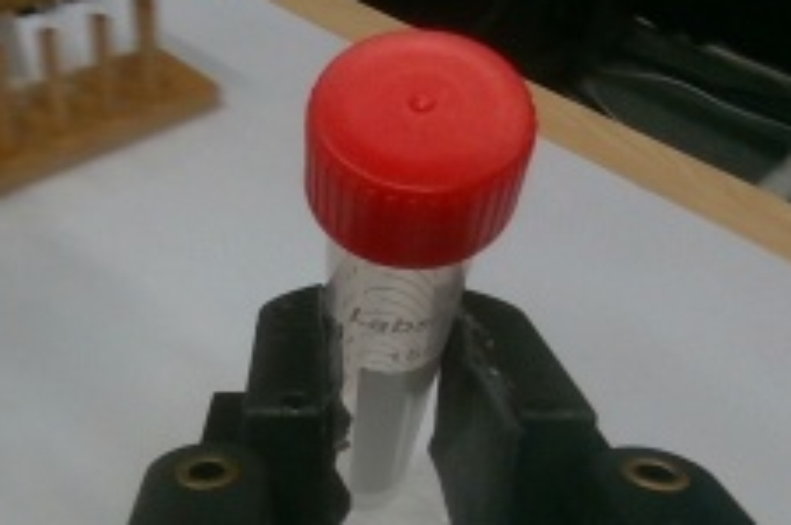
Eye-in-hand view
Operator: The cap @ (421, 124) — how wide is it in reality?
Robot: 0.8 in
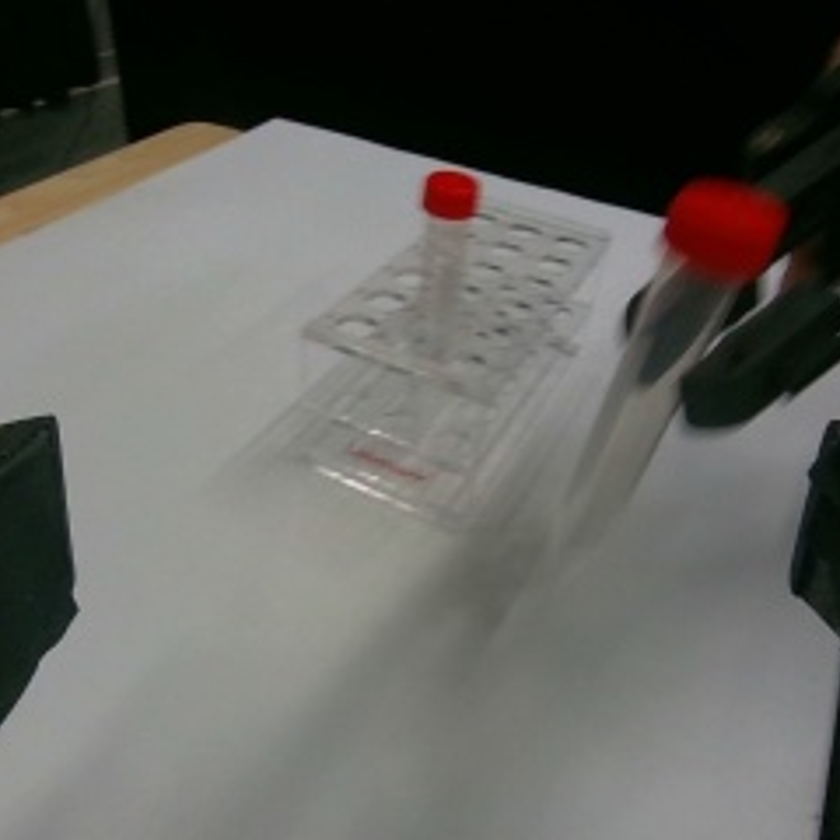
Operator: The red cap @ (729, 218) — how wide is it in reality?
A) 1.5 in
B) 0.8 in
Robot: B
